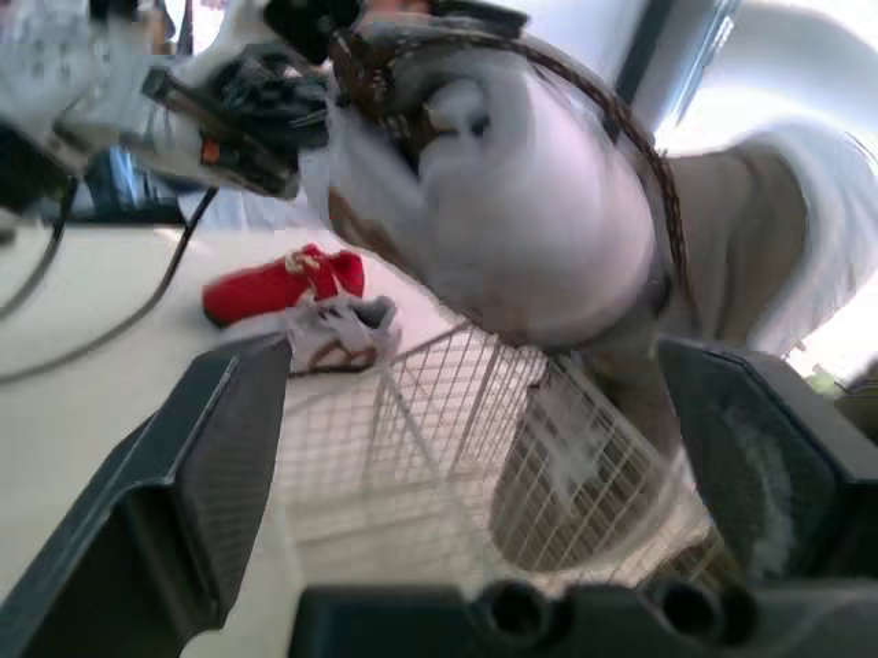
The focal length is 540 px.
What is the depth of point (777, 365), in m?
0.075
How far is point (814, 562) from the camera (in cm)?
6.1
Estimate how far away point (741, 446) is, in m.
0.074
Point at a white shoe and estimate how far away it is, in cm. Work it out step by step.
Location: (343, 335)
Endpoints: (310, 306), (314, 373)
Apparent size = √((314 - 310)² + (373 - 306)²) = 67 px
Physical size ≈ 6.2 cm
Depth = focal length · physical size / apparent size = 540 · 6.2 / 67 = 50.0 cm
